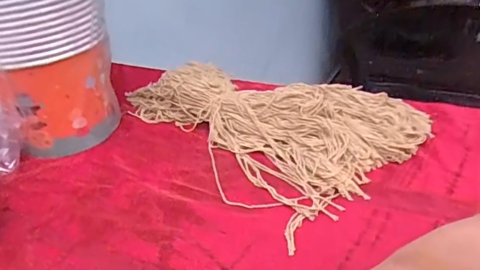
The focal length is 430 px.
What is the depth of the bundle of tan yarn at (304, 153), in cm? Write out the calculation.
Edges: (174, 68), (336, 220)
Physical size ≈ 29.5 cm
Size in the image = sqrt((336 - 174)^2 + (220 - 68)^2) = 222 px
Depth = focal length * physical size / size in the image = 430 * 29.5 / 222 = 57.1 cm
